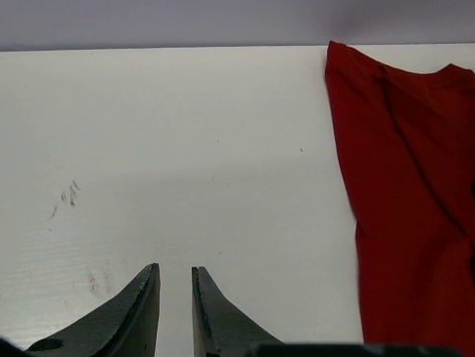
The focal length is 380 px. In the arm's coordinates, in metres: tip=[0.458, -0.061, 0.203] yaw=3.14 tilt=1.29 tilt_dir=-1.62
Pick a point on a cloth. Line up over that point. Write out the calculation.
Cloth: at (419, 137)
Spot straight below the gripper: (150, 336)
Offset right in the image ≈ 0.285 m
Offset up in the image ≈ 0.218 m
Image right, in the arm's axes = (cos(yaw), sin(yaw)) = (cos(3.14), sin(3.14)) = (-1.000, 0.002)
Image up, in the arm's axes = (-sin(yaw), cos(yaw)) = (-0.002, -1.000)
Move = offset right × image right + offset up × image up = 0.285 × (-1.000, 0.002) + 0.218 × (-0.002, -1.000) = (-0.285, -0.217) m
New position = tip + move = (0.458, -0.061) + (-0.285, -0.217) = (0.173, -0.278) m
Length of the move = √((-0.285)² + (-0.217)²) = 0.358 m
Lined up before the move (within 0.02 m)? 0.358 ≥ 0.02, so no
